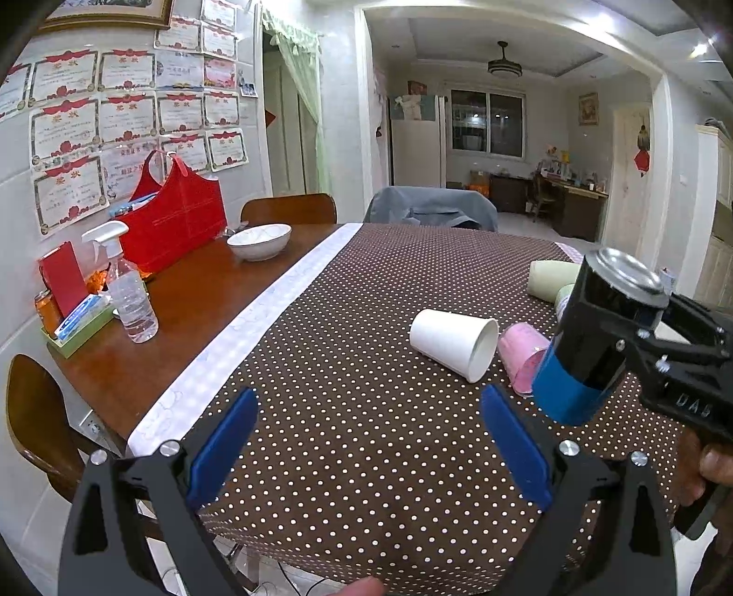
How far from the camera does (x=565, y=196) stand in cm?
293.4

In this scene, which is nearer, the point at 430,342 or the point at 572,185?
the point at 430,342

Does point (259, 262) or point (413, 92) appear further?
point (413, 92)

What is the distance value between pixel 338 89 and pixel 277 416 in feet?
8.392

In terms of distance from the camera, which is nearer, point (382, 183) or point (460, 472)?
point (460, 472)

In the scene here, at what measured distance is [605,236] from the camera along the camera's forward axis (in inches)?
109.96

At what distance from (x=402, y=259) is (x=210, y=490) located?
0.586 meters

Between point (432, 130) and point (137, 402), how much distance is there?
3952 mm

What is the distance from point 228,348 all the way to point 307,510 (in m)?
0.260

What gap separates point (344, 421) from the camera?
0.263m

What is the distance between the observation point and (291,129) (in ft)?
6.881

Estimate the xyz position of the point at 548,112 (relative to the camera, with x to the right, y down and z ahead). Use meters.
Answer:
(3.042, -3.159, 3.344)

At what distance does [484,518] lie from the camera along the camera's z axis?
16.1 centimetres

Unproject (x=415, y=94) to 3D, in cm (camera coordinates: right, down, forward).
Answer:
(67.5, -282.8, 319.6)

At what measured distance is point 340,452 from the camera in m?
0.231

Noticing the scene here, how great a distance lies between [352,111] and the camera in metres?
2.062

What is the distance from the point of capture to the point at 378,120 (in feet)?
8.343

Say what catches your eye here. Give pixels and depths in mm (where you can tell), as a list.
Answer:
- spray bottle [130,295]: 366 mm
- pink cup [522,358]: 266 mm
- red bag [171,220]: 706 mm
- pale green cup [549,277]: 406 mm
- bowl [259,239]
- white paper cup [454,336]: 288 mm
